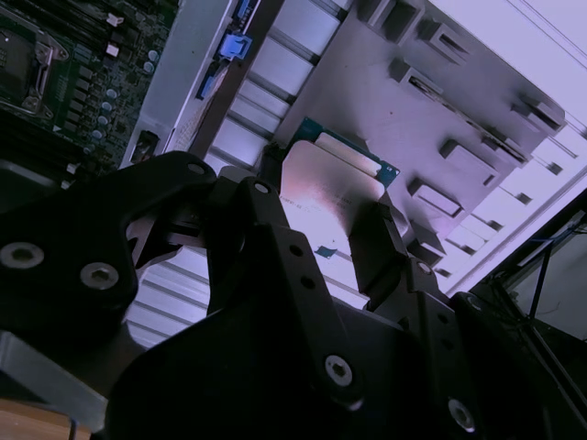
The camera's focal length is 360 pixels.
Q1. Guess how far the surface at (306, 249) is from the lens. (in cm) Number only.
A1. 9

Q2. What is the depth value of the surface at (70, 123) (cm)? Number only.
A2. 31

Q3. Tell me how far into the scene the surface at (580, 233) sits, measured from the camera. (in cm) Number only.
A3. 118

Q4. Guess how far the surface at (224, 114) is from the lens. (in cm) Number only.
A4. 31

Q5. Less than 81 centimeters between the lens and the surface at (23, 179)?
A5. yes

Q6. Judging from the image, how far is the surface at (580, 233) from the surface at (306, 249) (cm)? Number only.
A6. 144

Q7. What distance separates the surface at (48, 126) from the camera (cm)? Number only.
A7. 31

